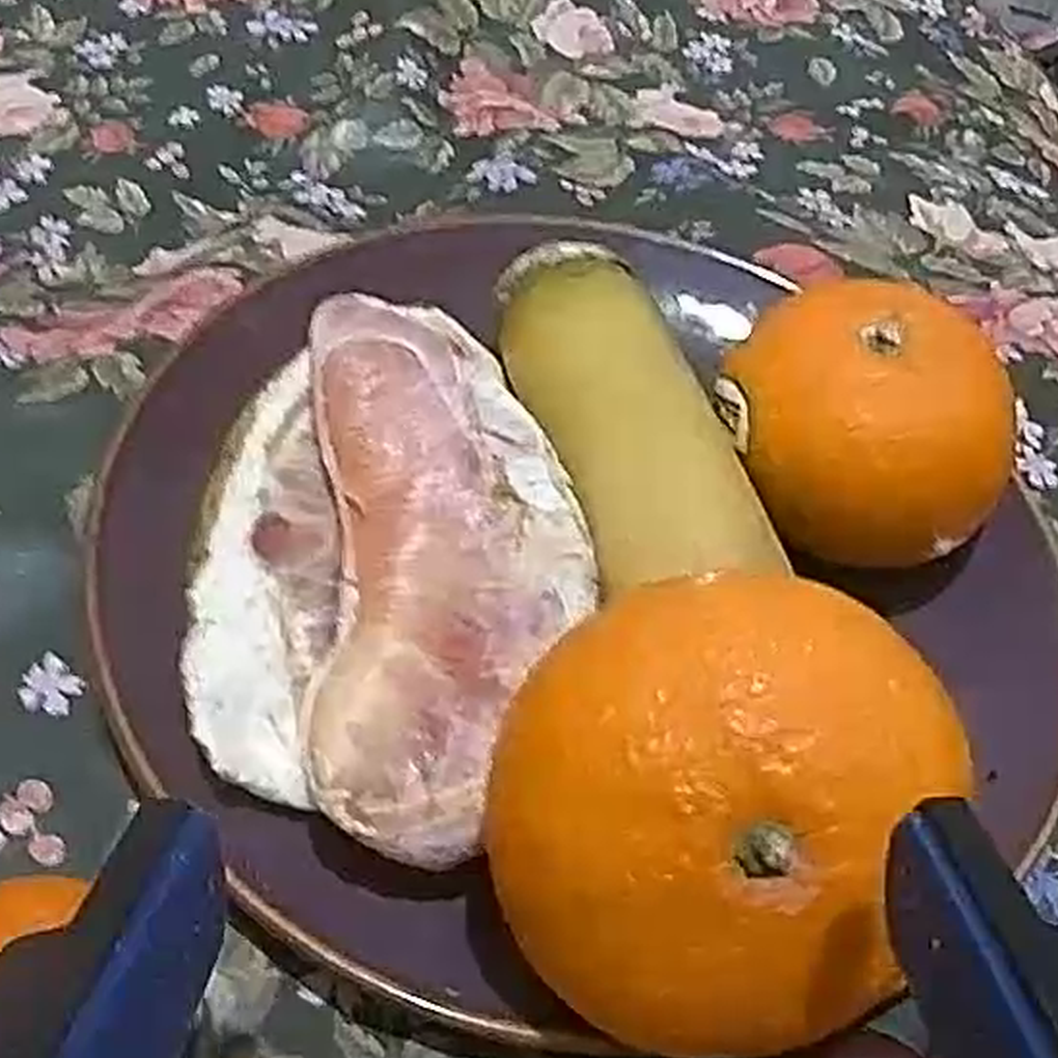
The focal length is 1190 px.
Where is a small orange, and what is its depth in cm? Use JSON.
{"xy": [871, 421], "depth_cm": 21.8}
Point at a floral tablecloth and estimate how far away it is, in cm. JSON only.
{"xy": [365, 41], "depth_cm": 43.3}
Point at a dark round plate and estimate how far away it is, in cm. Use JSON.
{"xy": [1033, 601], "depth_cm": 23.6}
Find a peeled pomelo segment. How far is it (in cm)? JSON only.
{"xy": [414, 584], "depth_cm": 19.2}
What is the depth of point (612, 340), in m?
0.234
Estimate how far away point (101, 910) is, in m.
0.093
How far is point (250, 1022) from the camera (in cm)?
16.5
